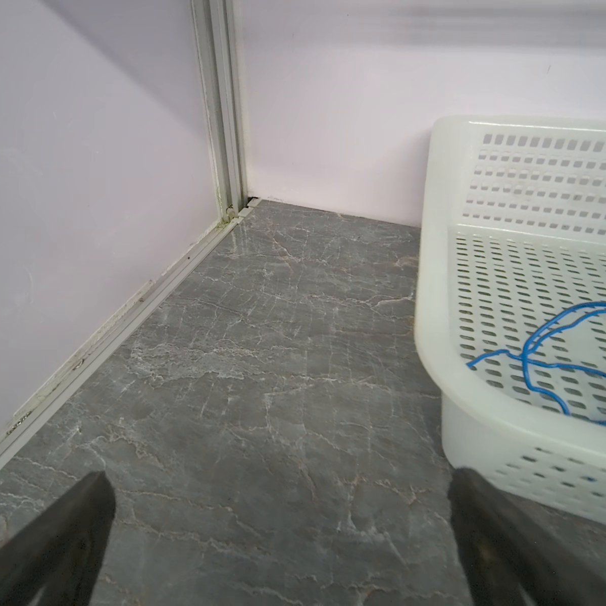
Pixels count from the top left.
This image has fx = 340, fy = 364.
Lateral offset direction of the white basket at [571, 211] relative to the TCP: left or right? right
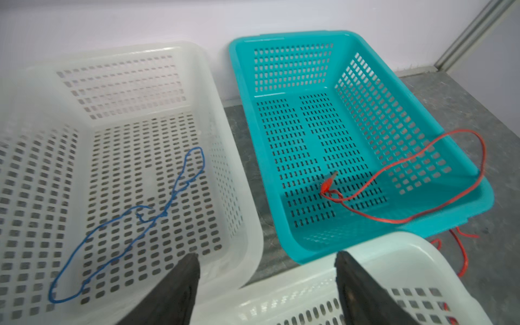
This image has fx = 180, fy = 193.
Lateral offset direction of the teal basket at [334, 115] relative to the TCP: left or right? right
